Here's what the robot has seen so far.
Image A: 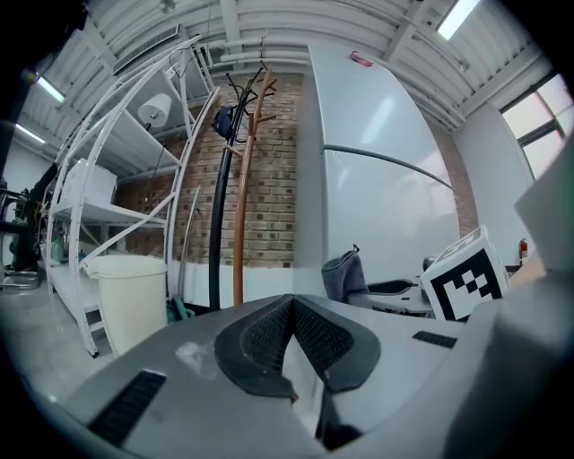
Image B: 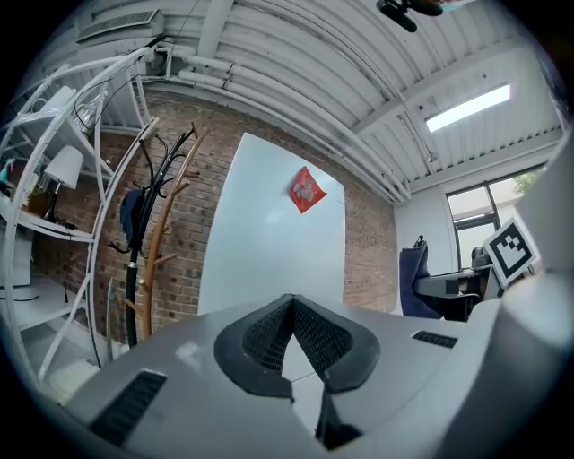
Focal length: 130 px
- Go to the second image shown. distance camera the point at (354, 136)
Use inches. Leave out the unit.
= 50.1
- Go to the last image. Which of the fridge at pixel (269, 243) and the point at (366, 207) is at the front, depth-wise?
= fridge at pixel (269, 243)
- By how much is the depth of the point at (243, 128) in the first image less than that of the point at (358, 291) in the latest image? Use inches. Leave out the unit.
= 21.9
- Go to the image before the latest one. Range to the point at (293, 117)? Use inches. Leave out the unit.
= 38.3
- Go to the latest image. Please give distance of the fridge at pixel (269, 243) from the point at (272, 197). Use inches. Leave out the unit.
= 5.7
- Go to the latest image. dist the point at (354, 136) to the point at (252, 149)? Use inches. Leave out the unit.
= 56.4
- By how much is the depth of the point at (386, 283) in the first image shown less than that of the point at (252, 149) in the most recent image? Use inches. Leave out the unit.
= 8.8
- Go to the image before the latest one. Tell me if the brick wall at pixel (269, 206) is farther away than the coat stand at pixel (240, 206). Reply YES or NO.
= YES
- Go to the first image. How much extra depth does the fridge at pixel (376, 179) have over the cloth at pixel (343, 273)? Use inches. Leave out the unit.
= 2.6
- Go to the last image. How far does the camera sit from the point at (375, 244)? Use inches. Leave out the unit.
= 73.0
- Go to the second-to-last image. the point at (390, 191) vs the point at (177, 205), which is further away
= point at (177, 205)
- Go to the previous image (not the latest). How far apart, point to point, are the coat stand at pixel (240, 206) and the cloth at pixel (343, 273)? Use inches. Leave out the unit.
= 14.9
